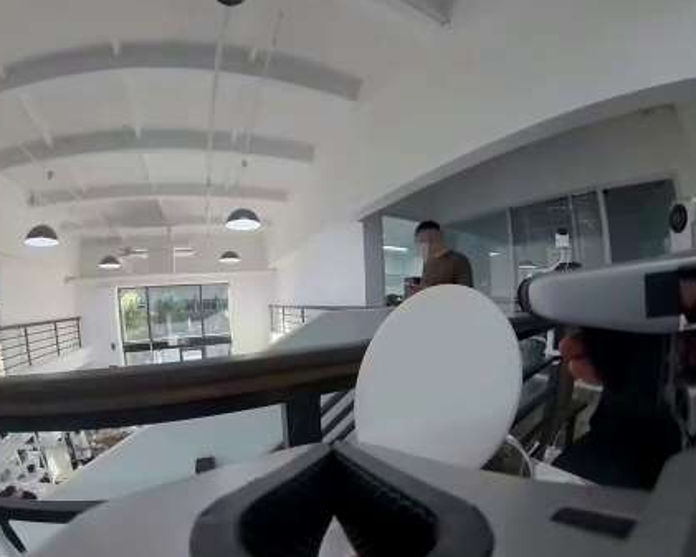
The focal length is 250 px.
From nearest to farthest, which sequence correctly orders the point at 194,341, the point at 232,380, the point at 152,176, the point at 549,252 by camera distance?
the point at 232,380 < the point at 549,252 < the point at 152,176 < the point at 194,341

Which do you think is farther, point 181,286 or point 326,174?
point 181,286

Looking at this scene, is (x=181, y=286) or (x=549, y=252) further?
(x=181, y=286)

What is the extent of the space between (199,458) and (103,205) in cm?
559.9

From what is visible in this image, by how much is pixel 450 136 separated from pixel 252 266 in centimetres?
522.3

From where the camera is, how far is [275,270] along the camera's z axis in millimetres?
6267

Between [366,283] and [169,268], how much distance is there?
4599mm

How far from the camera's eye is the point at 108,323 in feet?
13.727

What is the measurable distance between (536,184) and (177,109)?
474.2 cm

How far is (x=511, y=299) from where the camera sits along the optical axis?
331.2 centimetres

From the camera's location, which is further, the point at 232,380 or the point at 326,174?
the point at 326,174

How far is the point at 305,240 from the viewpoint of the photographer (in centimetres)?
469.8

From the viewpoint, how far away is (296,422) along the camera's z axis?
34.8 cm

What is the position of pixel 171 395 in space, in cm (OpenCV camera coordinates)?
(-22.5, 14.4, 24.8)

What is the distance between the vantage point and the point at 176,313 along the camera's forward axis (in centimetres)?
488.1

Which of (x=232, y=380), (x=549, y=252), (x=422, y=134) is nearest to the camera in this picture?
(x=232, y=380)

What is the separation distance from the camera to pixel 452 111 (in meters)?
1.817

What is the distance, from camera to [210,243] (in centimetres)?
550.7

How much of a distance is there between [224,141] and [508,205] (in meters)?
4.292

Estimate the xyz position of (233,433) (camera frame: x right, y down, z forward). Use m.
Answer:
(-0.867, 1.178, 1.554)

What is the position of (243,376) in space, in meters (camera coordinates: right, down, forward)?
(-0.142, 0.131, 0.304)

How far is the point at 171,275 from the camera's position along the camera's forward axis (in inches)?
194.98

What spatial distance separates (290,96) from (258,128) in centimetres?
79.7
